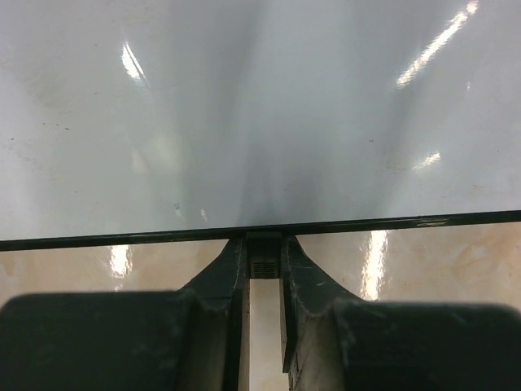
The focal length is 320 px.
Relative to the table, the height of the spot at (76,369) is 0.118m.
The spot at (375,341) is 0.116m above the table.
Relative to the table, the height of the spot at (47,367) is 0.118m.
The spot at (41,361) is 0.118m above the table.
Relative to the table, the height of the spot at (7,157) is 0.000m.
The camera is 0.146m above the table.
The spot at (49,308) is 0.114m above the table.
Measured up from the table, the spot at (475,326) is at 0.115m.
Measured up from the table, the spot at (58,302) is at 0.113m.
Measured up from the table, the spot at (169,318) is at 0.114m.
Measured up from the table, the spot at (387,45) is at 0.000m.
